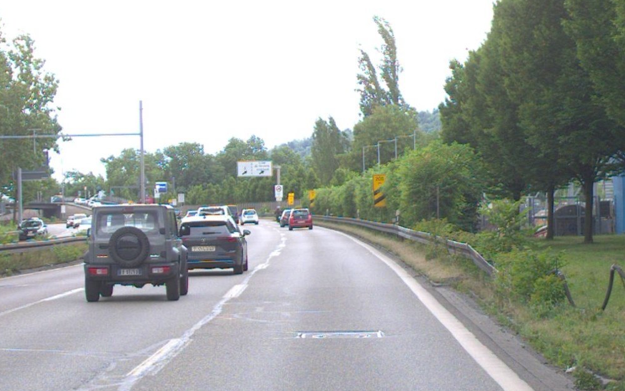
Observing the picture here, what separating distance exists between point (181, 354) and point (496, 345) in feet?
12.4

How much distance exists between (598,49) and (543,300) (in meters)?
26.1

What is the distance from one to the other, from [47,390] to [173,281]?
17.7m

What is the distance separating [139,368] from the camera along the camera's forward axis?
21372 millimetres

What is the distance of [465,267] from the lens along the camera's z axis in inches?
1759

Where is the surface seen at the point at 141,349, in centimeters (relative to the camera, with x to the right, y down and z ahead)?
(-197, 176, 2466)

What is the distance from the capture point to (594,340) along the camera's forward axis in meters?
23.8

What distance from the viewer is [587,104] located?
65670mm

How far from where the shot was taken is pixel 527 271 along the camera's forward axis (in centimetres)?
3287

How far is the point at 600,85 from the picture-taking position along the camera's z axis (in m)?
65.1

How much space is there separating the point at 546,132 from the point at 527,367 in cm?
4836

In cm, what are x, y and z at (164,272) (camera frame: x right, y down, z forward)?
(-249, 128, 3599)

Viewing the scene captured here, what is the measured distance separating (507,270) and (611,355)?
14760mm

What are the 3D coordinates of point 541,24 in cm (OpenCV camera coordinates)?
(715, -532, 6680)

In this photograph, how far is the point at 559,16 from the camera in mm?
66168

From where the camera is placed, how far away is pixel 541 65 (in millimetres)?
67283

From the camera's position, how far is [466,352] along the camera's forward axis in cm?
2368
